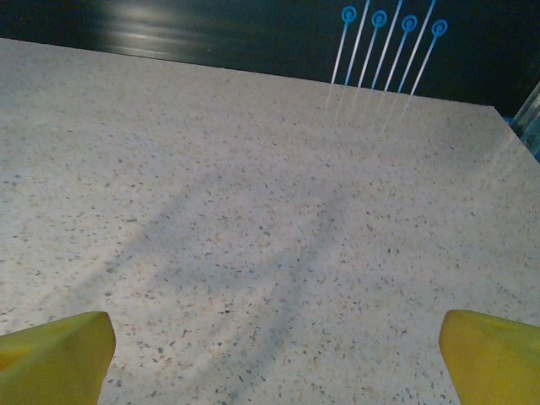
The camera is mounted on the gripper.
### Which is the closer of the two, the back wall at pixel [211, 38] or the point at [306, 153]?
The point at [306, 153]

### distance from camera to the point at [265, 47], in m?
0.429 m

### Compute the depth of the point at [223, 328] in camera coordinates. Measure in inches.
7.7 in

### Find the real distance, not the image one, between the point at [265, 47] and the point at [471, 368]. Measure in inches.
16.9 in

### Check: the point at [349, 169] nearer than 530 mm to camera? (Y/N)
Y

